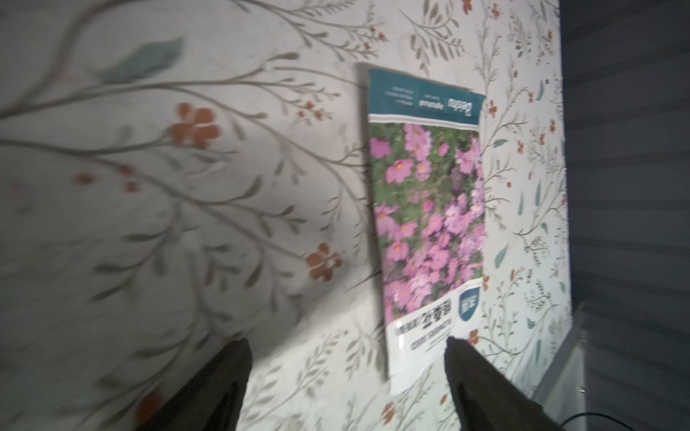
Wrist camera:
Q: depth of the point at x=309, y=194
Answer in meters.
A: I'd estimate 0.114 meters.
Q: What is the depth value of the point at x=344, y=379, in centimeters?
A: About 13.0 centimeters from the camera.
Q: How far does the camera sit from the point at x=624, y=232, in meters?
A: Its depth is about 0.337 meters.
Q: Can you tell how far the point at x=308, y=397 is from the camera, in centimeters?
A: Its depth is about 11.8 centimeters.
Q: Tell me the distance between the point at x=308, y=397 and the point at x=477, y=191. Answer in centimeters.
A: Straight line: 16.0 centimeters.
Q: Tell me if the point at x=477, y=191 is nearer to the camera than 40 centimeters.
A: yes
